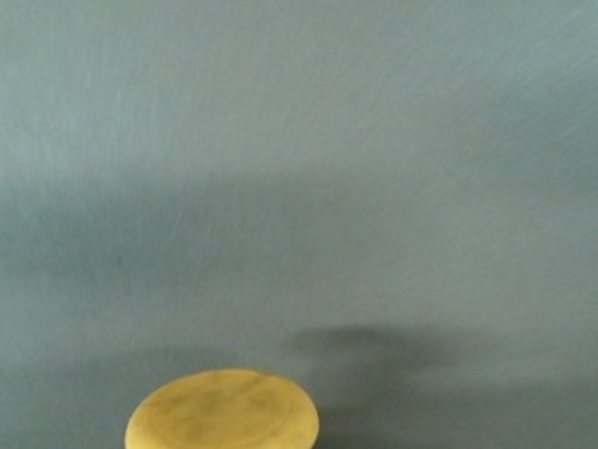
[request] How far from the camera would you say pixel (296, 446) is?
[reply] ~12.1 centimetres
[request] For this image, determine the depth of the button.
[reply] ~12.1 centimetres
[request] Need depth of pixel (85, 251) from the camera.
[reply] ~18.2 centimetres
